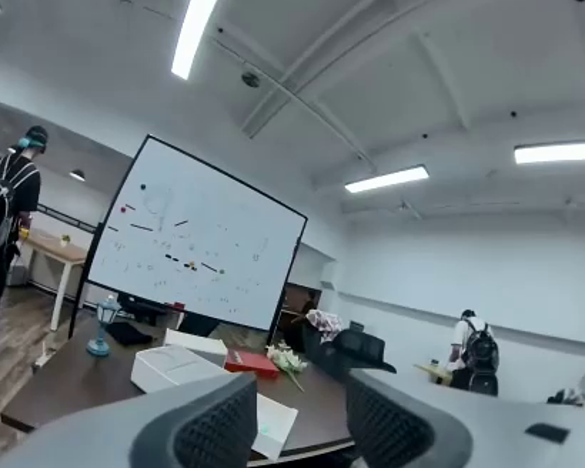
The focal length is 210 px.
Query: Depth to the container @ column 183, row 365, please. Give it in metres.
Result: 0.510 metres
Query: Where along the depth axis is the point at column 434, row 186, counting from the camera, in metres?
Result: 2.974 metres
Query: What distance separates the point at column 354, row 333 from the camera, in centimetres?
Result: 123.9 centimetres
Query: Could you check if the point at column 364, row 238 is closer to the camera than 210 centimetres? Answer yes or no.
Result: no
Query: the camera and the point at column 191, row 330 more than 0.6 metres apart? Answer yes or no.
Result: yes
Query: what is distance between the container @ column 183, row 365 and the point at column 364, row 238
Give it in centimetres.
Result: 420.0 centimetres
